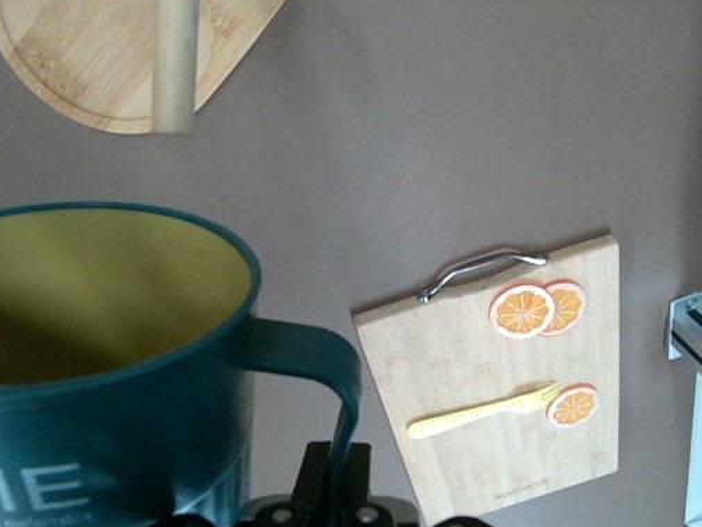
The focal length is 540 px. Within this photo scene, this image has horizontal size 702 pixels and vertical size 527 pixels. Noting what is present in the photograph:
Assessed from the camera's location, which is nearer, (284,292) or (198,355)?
(198,355)

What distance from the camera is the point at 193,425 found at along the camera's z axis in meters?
0.108

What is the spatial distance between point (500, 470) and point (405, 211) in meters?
0.338

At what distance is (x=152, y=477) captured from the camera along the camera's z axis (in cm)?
10.5

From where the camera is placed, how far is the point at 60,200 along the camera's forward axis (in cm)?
39.3

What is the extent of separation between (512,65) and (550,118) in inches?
2.07

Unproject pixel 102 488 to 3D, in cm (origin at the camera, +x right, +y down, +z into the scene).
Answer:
(-4.6, 4.2, 9.9)

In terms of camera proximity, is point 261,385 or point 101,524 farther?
point 261,385

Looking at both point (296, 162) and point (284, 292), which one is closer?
point (296, 162)

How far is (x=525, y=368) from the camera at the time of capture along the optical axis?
515 mm

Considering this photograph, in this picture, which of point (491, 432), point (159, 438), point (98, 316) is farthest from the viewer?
point (491, 432)

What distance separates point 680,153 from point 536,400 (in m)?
0.260

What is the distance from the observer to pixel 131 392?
9.5 centimetres

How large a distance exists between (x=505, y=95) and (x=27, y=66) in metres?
0.315

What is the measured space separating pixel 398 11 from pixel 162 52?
0.906 feet

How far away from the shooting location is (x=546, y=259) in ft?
1.506

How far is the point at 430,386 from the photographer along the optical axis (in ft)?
1.671

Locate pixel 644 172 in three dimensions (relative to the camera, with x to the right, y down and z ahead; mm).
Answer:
(244, -75, 443)

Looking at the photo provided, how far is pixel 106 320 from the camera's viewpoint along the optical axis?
0.165 metres

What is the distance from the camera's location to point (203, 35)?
341 millimetres

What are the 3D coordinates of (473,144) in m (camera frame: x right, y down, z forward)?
(0.094, -0.090, 0.412)

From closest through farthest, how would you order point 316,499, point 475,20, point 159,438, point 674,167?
point 159,438 → point 316,499 → point 475,20 → point 674,167

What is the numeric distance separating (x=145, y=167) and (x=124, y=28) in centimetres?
9.1
